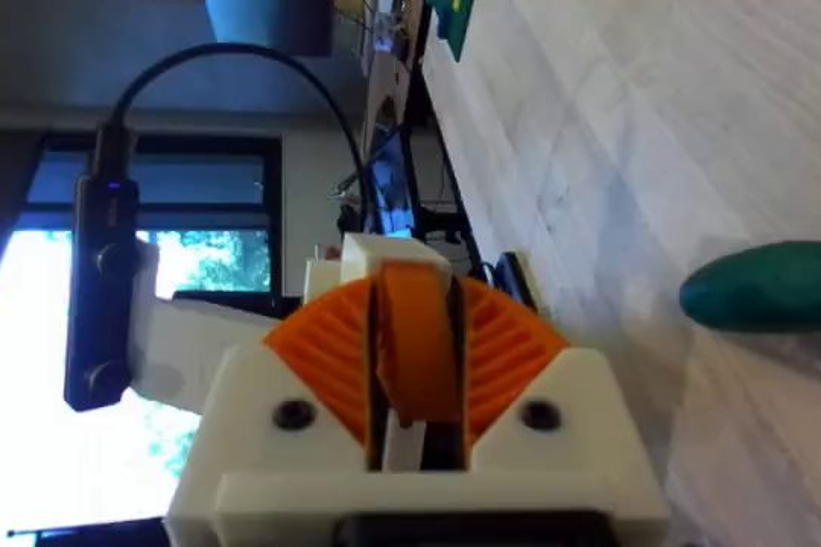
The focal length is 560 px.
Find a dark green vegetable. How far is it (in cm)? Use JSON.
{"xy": [792, 286], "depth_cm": 19.3}
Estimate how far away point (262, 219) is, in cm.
368.8
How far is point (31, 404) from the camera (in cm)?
268.1
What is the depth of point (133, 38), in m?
3.389
